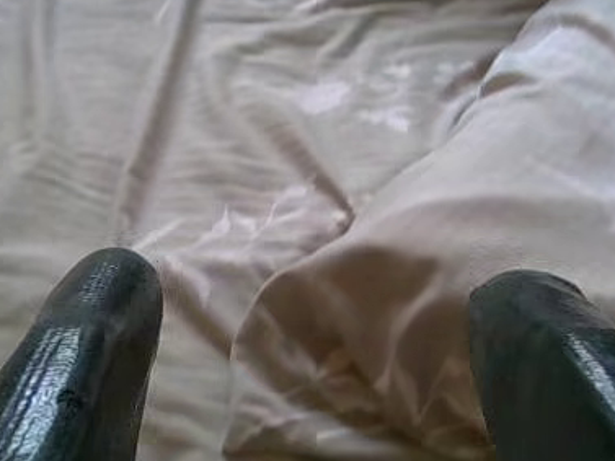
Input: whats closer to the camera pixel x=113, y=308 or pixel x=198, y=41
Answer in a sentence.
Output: Measured from the camera, the closer of pixel x=113, y=308 and pixel x=198, y=41 is pixel x=113, y=308.
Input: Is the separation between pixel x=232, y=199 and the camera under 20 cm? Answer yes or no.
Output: no
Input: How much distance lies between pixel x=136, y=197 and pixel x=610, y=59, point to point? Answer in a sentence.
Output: The Euclidean distance from pixel x=136, y=197 to pixel x=610, y=59 measures 36 cm.
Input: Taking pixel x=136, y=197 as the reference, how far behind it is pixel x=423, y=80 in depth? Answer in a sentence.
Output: Relative to the camera, pixel x=423, y=80 is deeper than pixel x=136, y=197 by 14 cm.
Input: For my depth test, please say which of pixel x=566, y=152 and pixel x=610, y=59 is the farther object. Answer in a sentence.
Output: Ranking pixel x=566, y=152 and pixel x=610, y=59 by depth, the farther comes out as pixel x=610, y=59.
